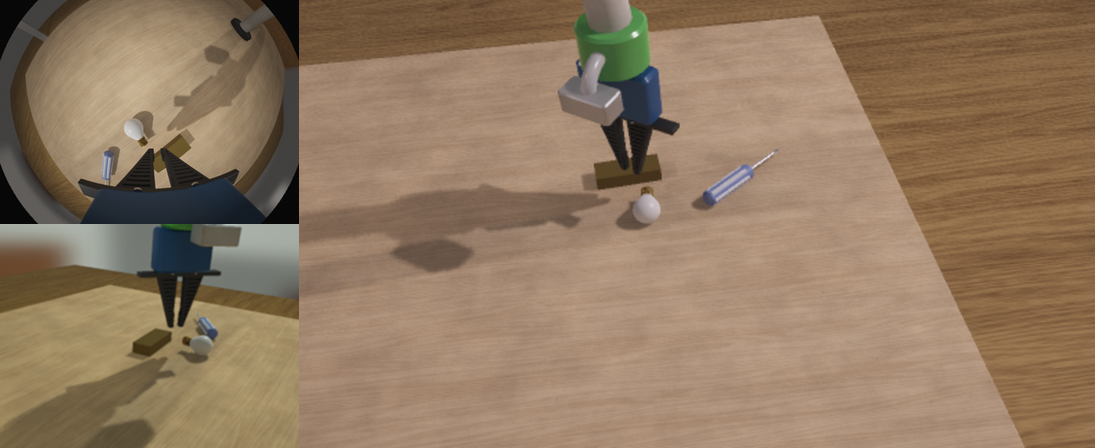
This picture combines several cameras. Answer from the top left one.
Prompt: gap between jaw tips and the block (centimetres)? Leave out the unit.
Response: 4

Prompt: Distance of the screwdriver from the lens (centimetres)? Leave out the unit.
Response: 14

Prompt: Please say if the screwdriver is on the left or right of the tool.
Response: left

